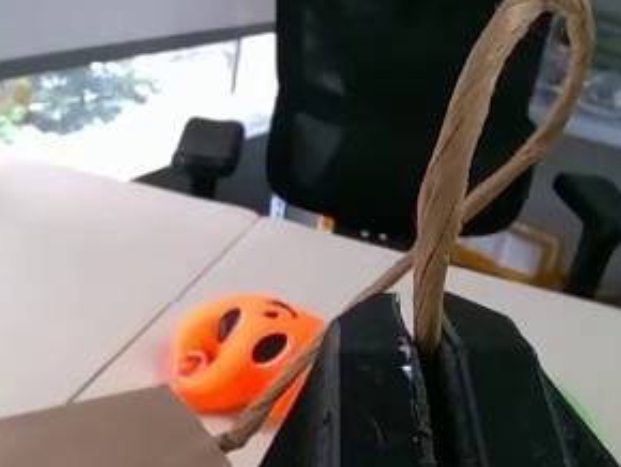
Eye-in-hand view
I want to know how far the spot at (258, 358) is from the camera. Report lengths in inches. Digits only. 16.5
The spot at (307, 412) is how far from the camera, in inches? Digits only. 2.9
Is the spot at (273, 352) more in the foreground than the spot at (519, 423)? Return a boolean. False
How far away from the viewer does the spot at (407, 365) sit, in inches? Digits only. 3.0
